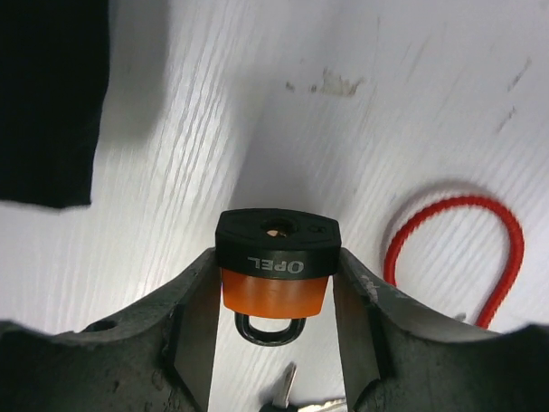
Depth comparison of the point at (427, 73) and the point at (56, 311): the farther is the point at (56, 311).
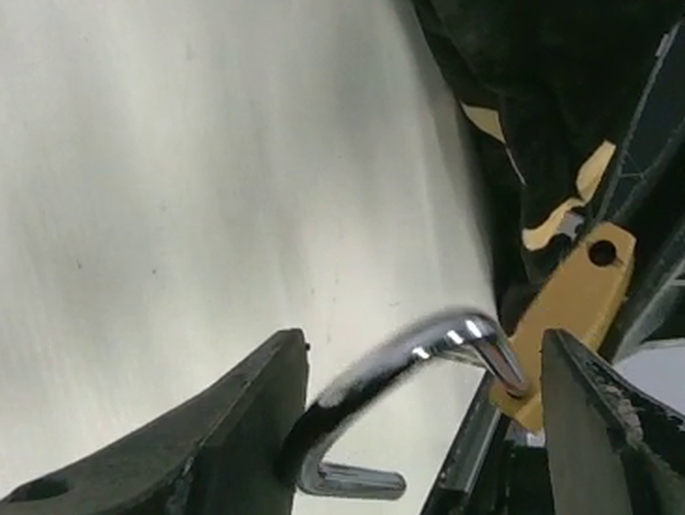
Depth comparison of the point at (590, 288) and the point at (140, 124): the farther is the point at (140, 124).
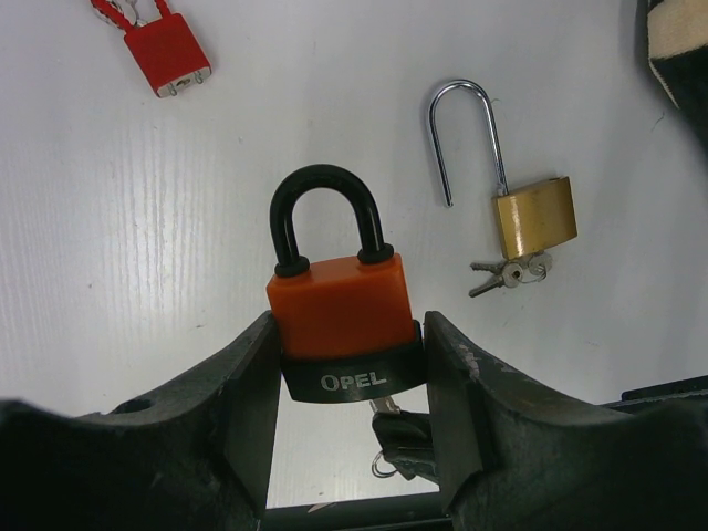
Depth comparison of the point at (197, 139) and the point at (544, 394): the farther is the point at (197, 139).
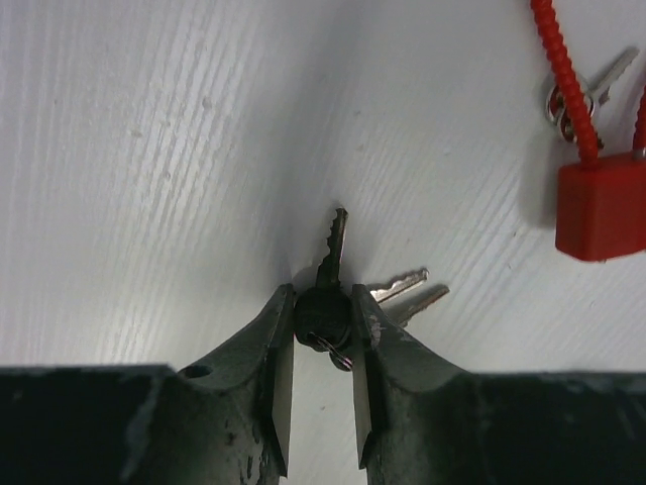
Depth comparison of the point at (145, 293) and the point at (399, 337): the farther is the point at (145, 293).
